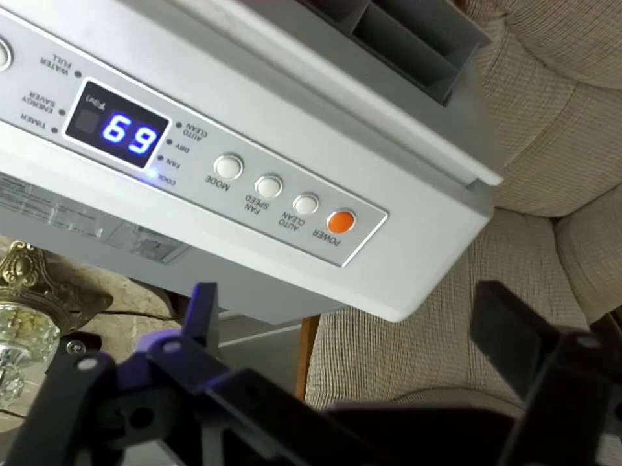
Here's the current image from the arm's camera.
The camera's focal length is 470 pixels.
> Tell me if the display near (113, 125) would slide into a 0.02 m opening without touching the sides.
No.
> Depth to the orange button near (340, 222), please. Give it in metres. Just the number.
0.287
